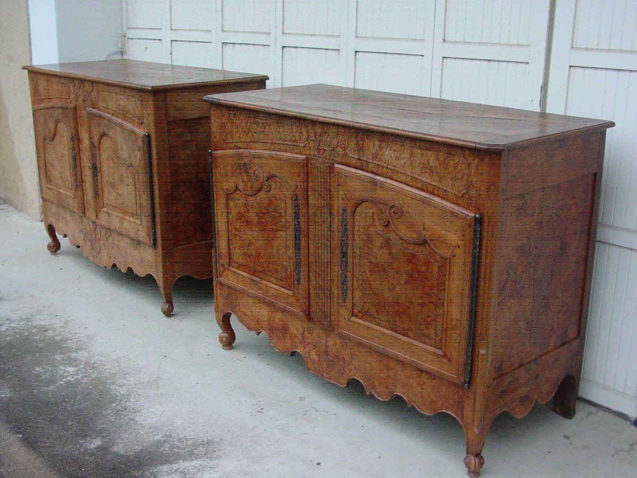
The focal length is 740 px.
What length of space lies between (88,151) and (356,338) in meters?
1.89

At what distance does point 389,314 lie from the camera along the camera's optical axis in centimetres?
233

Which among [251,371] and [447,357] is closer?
[447,357]

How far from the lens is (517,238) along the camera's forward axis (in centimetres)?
210

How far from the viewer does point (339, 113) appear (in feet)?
8.04

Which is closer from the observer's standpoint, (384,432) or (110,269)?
(384,432)

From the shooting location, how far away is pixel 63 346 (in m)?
3.20

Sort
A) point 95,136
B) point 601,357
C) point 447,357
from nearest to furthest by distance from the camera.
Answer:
point 447,357
point 601,357
point 95,136

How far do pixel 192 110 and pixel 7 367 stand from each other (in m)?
1.34

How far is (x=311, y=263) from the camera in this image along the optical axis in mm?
2576

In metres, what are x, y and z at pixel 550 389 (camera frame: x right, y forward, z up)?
(0.76, 2.45, -0.49)

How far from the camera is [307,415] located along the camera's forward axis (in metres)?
2.63

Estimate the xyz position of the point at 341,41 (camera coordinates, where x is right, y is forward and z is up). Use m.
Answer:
(0.10, 3.32, 0.88)

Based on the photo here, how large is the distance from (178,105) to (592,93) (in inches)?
67.8

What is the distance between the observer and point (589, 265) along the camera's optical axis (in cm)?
245

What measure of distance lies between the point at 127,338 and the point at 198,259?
495 millimetres

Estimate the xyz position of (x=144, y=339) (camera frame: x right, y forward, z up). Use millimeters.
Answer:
(-769, 3270, -444)

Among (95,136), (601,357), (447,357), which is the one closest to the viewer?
(447,357)

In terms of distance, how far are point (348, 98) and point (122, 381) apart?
4.60 feet

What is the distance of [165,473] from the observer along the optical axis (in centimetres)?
229

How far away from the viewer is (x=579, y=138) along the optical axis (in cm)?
223

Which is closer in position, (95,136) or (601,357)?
(601,357)

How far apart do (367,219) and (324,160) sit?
262 mm
